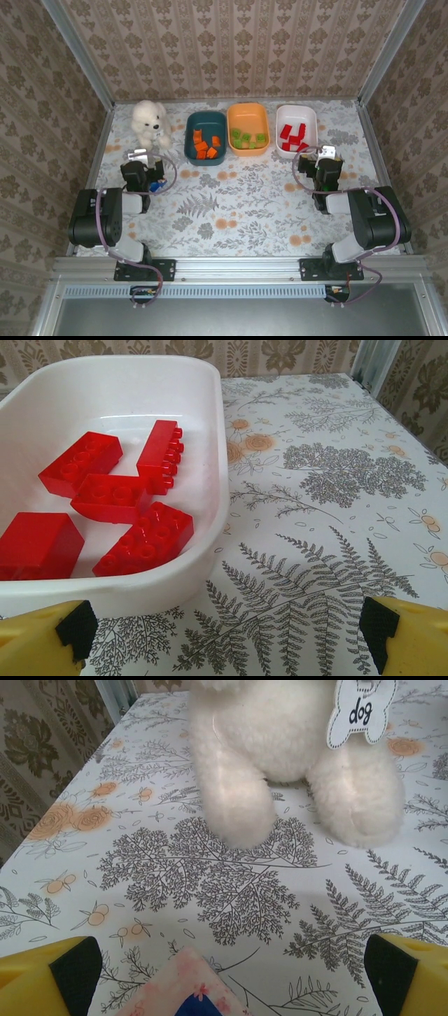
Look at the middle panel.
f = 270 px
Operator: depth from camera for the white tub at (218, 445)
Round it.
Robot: About 17cm
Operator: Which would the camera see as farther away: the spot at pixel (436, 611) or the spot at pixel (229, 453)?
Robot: The spot at pixel (229, 453)
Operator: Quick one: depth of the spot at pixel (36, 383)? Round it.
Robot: About 23cm
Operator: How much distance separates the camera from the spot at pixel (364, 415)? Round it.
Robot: About 33cm
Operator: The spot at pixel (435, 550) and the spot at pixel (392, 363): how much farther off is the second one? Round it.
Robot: About 21cm
